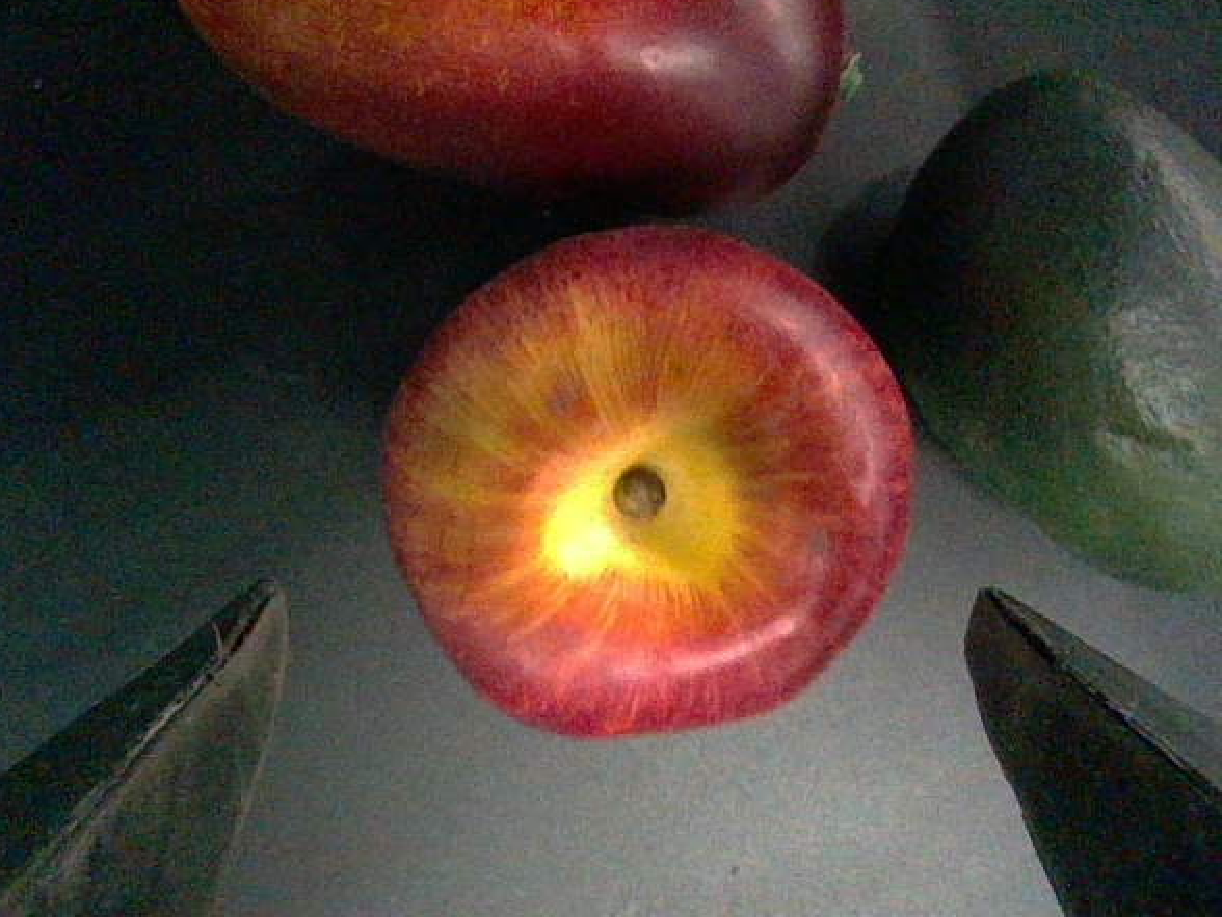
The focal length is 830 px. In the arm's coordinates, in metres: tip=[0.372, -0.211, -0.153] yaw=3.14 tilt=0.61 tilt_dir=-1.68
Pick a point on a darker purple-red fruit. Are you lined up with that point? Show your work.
Darker purple-red fruit: at (518, 34)
Spot straight below the gripper: (621, 613)
Offset right in the picture ~ -0.013 m
Offset up in the picture ~ 0.070 m
Picture right, in the arm's axes = (cos(yaw), sin(yaw)) = (cos(3.14), sin(3.14)) = (-1.000, 0.002)
Picture up, in the arm's axes = (-sin(yaw), cos(yaw)) = (-0.002, -1.000)
Move = offset right * picture right + offset up * picture up = -0.013 * (-1.000, 0.002) + 0.070 * (-0.002, -1.000) = (0.013, -0.070) m
Goal = tip + move = (0.372, -0.211) + (0.013, -0.070) = (0.385, -0.281) m
Length of the move = sqrt(0.013**2 + (-0.070)**2) = 0.071 m
Lined up (within 0.02 m)? 0.071 >= 0.02, so no
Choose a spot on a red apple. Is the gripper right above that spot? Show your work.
Red apple: at (645, 477)
Spot straight below the gripper: (621, 613)
Offset right in the picture ~ 0.003 m
Offset up in the picture ~ 0.016 m
Picture right, in the arm's axes = (cos(yaw), sin(yaw)) = (cos(3.14), sin(3.14)) = (-1.000, 0.002)
Picture up, in the arm's axes = (-sin(yaw), cos(yaw)) = (-0.002, -1.000)
Move = offset right * picture right + offset up * picture up = 0.003 * (-1.000, 0.002) + 0.016 * (-0.002, -1.000) = (-0.003, -0.016) m
Goal = tip + move = (0.372, -0.211) + (-0.003, -0.016) = (0.369, -0.227) m
Length of the move = sqrt((-0.003)**2 + (-0.016)**2) = 0.016 m
Lined up (within 0.02 m)? 0.016 < 0.02, so yes
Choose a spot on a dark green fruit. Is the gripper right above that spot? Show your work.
Dark green fruit: at (1077, 317)
Spot straight below the gripper: (621, 613)
Offset right in the picture ~ 0.067 m
Offset up in the picture ~ 0.040 m
Picture right, in the arm's axes = (cos(yaw), sin(yaw)) = (cos(3.14), sin(3.14)) = (-1.000, 0.002)
Picture up, in the arm's axes = (-sin(yaw), cos(yaw)) = (-0.002, -1.000)
Move = offset right * picture right + offset up * picture up = 0.067 * (-1.000, 0.002) + 0.040 * (-0.002, -1.000) = (-0.067, -0.040) m
Goal = tip + move = (0.372, -0.211) + (-0.067, -0.040) = (0.305, -0.251) m
Length of the move = sqrt((-0.067)**2 + (-0.040)**2) = 0.078 m
Lined up (within 0.02 m)? 0.078 >= 0.02, so no
